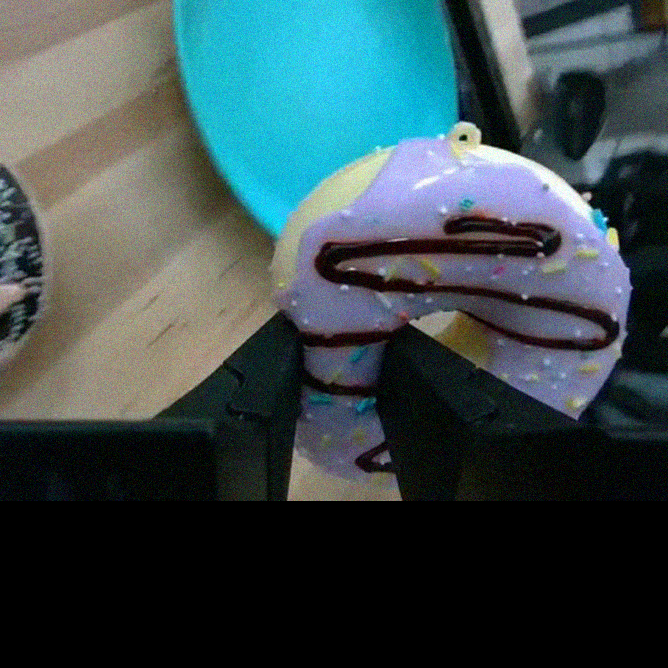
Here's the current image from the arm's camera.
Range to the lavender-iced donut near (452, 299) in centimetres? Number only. 8.9
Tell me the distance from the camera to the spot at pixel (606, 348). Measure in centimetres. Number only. 9.7
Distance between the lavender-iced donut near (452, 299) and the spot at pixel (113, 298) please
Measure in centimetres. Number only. 13.0
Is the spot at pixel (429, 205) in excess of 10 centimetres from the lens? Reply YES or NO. NO
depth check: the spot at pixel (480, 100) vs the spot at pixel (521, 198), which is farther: spot at pixel (480, 100)
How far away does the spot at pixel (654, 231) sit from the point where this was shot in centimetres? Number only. 30.2
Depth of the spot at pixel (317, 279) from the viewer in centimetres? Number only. 8.5
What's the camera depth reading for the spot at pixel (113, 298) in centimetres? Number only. 16.4
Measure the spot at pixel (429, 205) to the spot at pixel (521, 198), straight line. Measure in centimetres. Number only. 1.7
